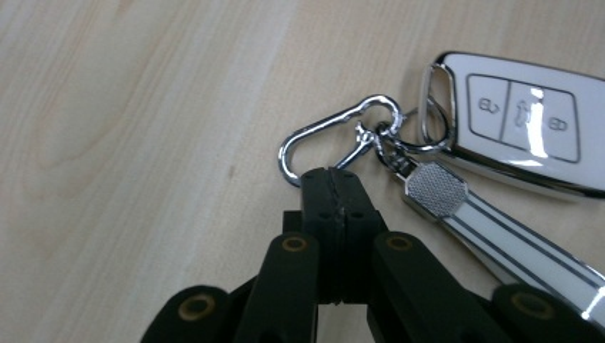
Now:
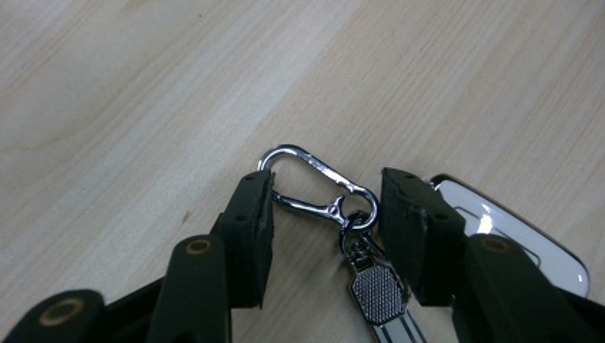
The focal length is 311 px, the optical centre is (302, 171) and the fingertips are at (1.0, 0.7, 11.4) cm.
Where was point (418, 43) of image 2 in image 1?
out of view
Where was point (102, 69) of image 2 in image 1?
[115, 68]
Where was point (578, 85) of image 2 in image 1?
out of view
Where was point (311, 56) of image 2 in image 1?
out of view
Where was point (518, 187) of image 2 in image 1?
[541, 42]
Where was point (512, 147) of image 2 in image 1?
[522, 7]
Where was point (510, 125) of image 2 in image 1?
out of view
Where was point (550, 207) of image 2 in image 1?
[582, 50]
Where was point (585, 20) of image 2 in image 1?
out of view
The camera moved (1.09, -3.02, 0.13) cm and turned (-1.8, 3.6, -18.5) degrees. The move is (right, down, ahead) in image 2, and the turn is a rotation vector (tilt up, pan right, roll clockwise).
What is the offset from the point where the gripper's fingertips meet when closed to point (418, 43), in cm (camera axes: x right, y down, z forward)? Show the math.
In image 1: out of view, so can't triangulate
Estimated depth ~ 13.1 cm
Right of the camera = (x - centre x) * depth / focal length = (418 - 302) * 13.1 / 311 = 4.9 cm
Down from the camera = (y - centre y) * depth / focal length = (43 - 171) * 13.1 / 311 = -5.4 cm
From the fingertips = (right, down, depth) - fingertips = (4.9, -5.4, 13.1) - (1.0, 0.7, 11.4) = (3.9, -6.1, 1.7) cm
Between the fingers? no
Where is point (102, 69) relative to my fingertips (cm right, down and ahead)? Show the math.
In image 1: (115, 68)
Lens distortion: small
Corrected for the turn = (115, 68) rotated by (1.8, -3.6, 18.5) degrees = (132, -7)
Shift in y = -7 - 69 = -76 px
Pixels from centre = -7 - 171 = -178 px
Depth = (focal length * move down - pixels from centre * move ahead) / shift = (311 * (-3.02) - (-178) * 0.13) / (-76) = (-939.22 - (-23.14)) / (-76) = -916.08 / (-76) = 12.1 cm
Right of the camera = (x - centre x) * depth / focal length = (102 - 302) * 12.1 / 311 = -7.8 cm
Down from the camera = (y - centre y) * depth / focal length = (69 - 171) * 12.1 / 311 = -4.0 cm
From the fingertips = (right, down, depth) - fingertips = (-7.8, -4.0, 12.1) - (1.0, 0.7, 11.4) = (-8.8, -4.7, 0.7) cm
Between the fingers? no
